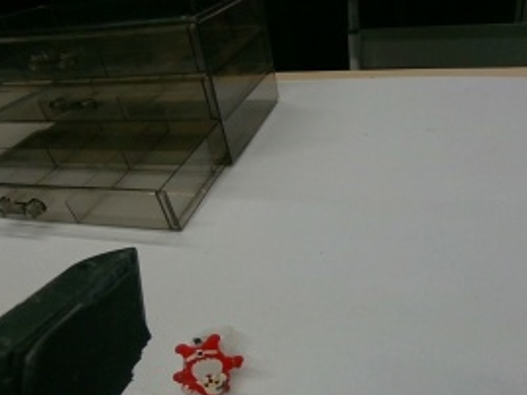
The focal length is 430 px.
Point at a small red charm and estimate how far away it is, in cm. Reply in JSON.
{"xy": [203, 378], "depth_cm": 16.9}
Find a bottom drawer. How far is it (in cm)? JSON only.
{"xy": [146, 197], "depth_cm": 25.3}
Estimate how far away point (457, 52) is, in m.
1.53
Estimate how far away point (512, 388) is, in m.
0.16
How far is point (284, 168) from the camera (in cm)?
31.8
